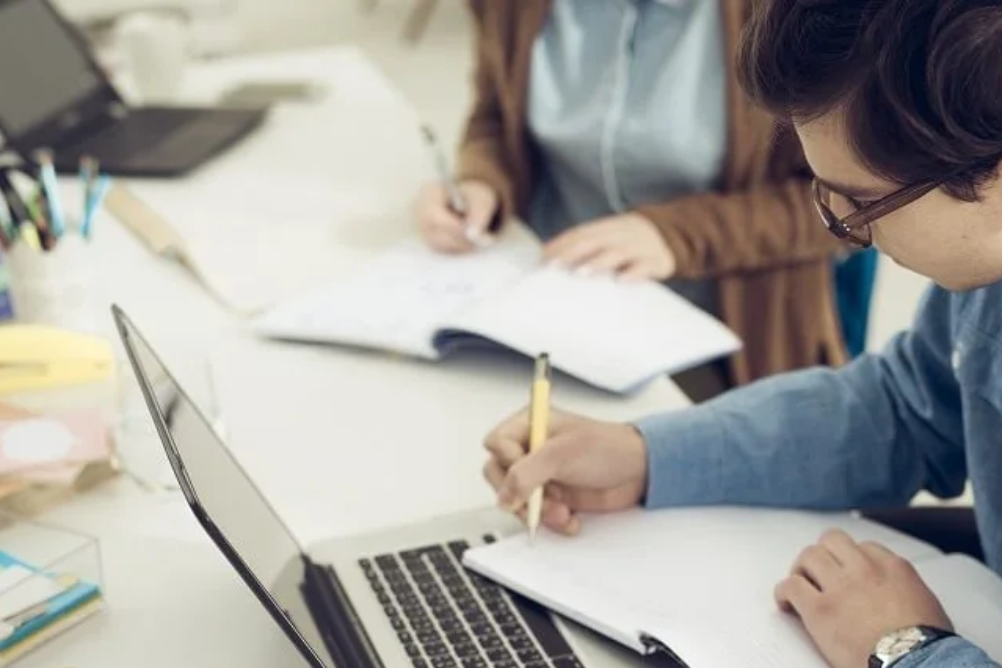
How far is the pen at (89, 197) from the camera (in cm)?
184.5
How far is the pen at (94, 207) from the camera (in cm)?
178.4
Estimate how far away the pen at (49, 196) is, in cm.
165.9
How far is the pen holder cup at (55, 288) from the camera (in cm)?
167.9
